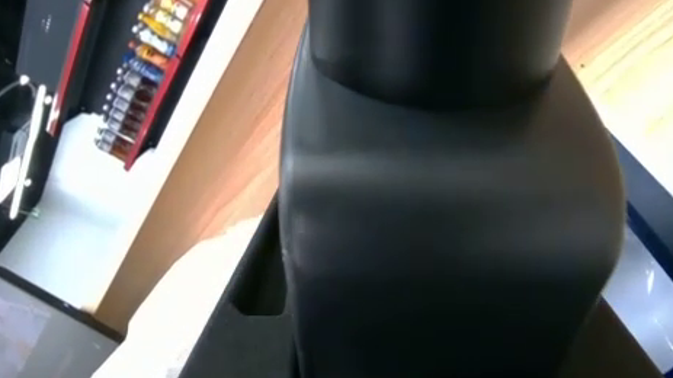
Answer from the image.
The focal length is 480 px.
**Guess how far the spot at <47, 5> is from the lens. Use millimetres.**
around 2035 millimetres

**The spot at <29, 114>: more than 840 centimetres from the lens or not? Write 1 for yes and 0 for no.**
0

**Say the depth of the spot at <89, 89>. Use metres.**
around 2.257 metres

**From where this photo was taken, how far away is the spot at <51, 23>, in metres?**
around 2.092 metres

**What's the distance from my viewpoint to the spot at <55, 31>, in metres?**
around 2.110 metres

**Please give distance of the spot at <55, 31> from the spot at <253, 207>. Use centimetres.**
around 200.3 centimetres

